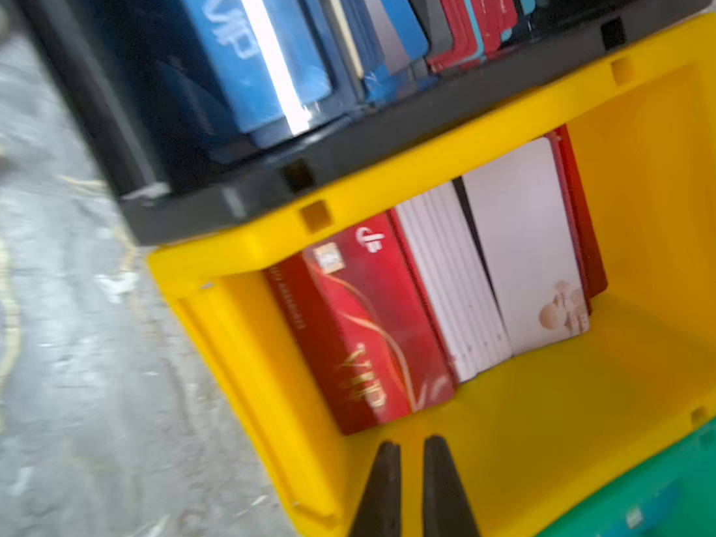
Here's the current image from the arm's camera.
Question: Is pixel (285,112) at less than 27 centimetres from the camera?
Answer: Yes.

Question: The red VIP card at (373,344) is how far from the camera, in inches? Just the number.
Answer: 7.3

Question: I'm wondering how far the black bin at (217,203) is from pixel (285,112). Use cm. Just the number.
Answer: 6.2

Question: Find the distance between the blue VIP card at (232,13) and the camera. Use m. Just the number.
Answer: 0.144

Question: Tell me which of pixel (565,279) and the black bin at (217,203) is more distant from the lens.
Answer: pixel (565,279)

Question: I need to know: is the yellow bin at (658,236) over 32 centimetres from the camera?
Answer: No.

